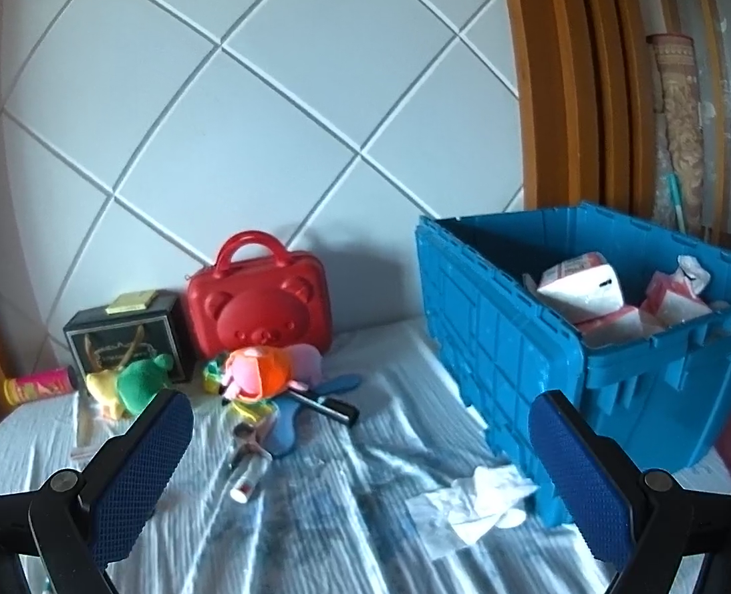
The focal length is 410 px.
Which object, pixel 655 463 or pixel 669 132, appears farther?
pixel 669 132

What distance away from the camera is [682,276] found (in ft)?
1.536

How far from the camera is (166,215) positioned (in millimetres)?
847

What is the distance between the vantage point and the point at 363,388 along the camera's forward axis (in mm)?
792

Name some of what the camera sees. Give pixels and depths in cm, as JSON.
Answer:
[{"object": "red case", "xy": [260, 301], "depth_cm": 79.9}, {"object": "black box", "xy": [127, 337], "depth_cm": 77.8}, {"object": "crate", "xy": [511, 351], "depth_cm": 39.8}, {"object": "pink toy", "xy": [257, 374], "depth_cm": 67.3}, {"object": "can", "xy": [37, 387], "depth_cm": 74.7}, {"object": "bed", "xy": [304, 551], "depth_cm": 45.1}]

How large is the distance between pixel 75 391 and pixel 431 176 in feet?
3.405

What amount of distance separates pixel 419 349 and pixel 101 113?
2.983ft

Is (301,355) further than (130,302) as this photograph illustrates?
No

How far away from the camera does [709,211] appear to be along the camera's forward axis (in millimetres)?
1159

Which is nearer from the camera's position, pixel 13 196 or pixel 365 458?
pixel 365 458

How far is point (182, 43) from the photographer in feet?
2.375

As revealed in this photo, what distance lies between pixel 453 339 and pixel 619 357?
0.335 meters

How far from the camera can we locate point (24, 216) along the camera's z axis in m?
0.734

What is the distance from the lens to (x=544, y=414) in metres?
0.101

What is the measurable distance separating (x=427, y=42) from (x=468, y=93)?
170 millimetres

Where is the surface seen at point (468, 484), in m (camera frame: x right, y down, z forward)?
(0.143, 0.263, 0.519)

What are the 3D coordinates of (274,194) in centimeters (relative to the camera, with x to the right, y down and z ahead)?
(-20.8, -23.3, 90.3)

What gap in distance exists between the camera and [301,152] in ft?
2.909
